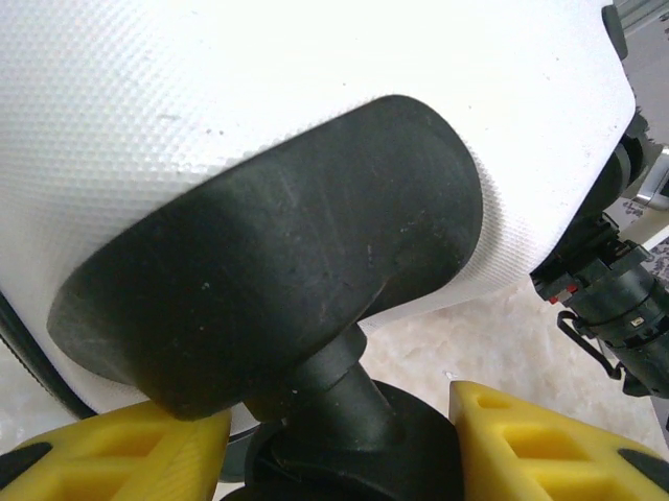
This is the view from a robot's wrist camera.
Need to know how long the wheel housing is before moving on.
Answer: 84mm
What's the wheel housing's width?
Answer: 32mm
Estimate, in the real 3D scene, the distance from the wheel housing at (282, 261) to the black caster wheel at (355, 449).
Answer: 39mm
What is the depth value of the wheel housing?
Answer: 62mm
